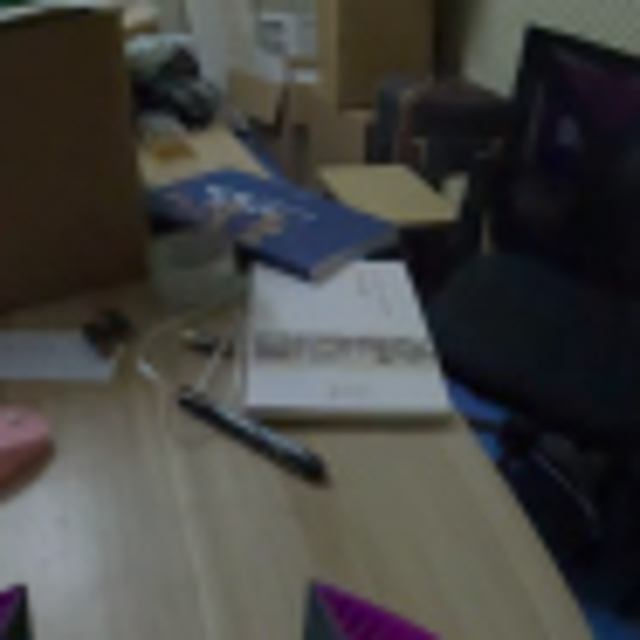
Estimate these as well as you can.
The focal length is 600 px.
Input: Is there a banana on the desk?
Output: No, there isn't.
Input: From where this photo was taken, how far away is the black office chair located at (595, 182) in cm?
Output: 125.1 cm
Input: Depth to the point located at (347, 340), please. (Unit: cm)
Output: 56.9 cm
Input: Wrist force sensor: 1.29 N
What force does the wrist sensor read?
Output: 1.29 N
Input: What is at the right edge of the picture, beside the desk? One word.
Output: Chair
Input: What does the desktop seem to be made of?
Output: Wood or wood laminate
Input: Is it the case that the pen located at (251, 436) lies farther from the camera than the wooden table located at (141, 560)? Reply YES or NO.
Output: YES
